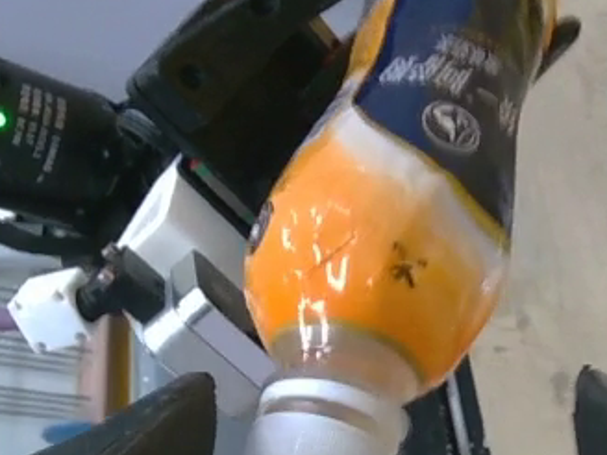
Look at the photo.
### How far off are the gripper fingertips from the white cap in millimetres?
19 mm

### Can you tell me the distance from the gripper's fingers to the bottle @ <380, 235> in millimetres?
35 mm

